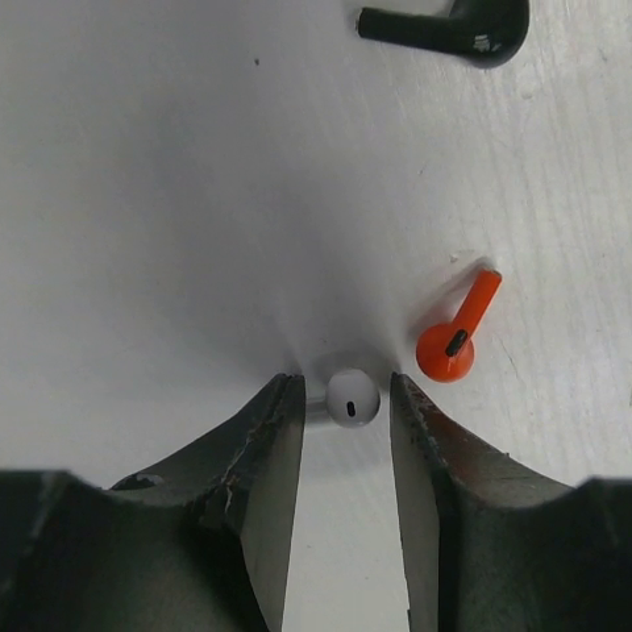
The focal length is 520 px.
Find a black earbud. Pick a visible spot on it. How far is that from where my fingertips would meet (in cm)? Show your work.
Where the fingertips would meet: pixel (344, 383), depth ≈ 14.9 cm
Black earbud: pixel (485, 32), depth ≈ 9.8 cm
Forward = object depth − fingertip depth = 9.8 − 14.9 = -5.1 cm
Right of the fingertips ≈ 2.7 cm
Down from the fingertips ≈ -7.3 cm
Distance = √(forward² + right² + down²) = √((-5.1)² + 2.7² + (-7.3)²) = 9.3 cm
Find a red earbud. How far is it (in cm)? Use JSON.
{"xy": [444, 345], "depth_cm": 13.3}
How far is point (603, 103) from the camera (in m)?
0.111
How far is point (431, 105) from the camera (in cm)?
11.2
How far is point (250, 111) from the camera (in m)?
0.114
